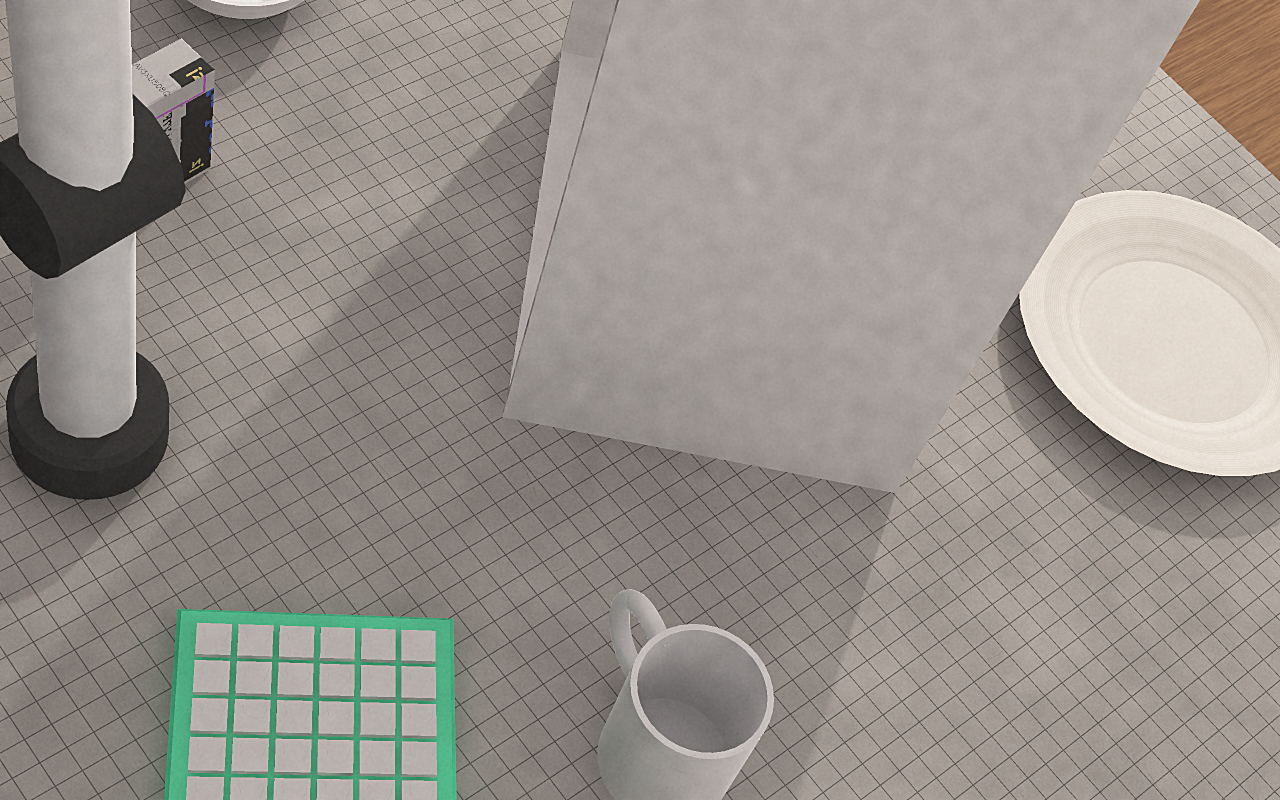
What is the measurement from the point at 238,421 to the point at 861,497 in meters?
0.33

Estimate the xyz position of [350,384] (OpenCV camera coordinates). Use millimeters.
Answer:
(-151, -8, 1021)

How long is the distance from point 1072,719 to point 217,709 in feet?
1.41

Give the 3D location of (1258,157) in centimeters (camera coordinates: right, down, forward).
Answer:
(83.9, -32.9, 265.7)

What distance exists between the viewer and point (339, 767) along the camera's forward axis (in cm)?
88.7

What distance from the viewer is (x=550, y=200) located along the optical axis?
1.11 metres

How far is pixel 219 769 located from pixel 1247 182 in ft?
2.45

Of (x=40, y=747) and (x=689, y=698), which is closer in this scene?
(x=40, y=747)

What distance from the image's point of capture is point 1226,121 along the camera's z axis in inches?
105.62

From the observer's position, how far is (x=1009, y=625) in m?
1.02

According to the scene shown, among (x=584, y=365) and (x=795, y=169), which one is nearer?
(x=795, y=169)

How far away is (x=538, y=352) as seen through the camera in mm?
980

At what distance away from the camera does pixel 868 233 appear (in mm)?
882

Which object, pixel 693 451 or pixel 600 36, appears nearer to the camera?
pixel 693 451

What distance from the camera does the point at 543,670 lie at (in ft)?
3.13

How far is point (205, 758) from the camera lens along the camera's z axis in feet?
2.87

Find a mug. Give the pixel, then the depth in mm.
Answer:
[684, 704], 955 mm

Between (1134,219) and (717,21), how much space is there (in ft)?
1.60
